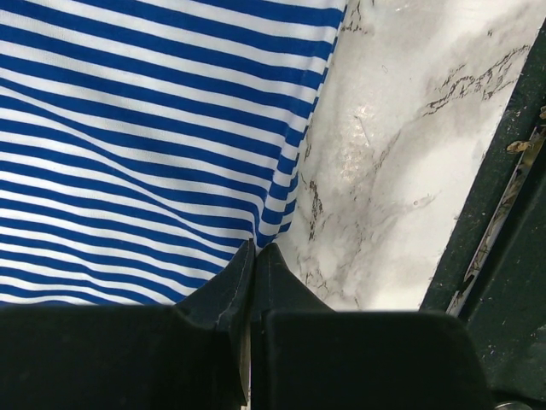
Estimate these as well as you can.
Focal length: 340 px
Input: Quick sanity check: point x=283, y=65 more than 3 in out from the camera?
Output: Yes
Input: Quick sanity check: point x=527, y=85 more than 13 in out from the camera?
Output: No
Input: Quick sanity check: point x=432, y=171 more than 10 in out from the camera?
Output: No
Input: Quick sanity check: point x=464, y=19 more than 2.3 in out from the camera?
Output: Yes
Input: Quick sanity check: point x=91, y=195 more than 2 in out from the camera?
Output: Yes
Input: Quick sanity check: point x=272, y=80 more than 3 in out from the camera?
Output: Yes
